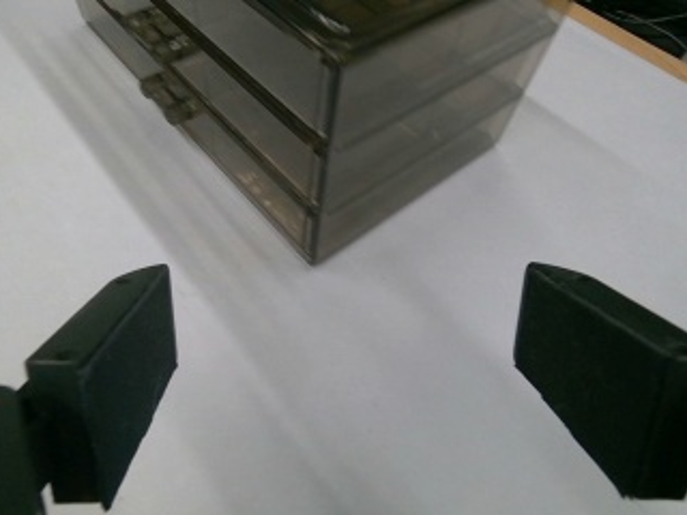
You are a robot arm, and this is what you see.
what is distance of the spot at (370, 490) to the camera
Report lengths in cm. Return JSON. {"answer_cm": 16.8}
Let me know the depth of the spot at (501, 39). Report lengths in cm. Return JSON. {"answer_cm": 18.4}
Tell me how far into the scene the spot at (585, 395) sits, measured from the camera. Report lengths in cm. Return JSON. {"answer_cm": 8.4}
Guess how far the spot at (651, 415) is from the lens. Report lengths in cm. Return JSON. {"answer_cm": 7.1}
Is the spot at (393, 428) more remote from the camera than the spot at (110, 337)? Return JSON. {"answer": true}
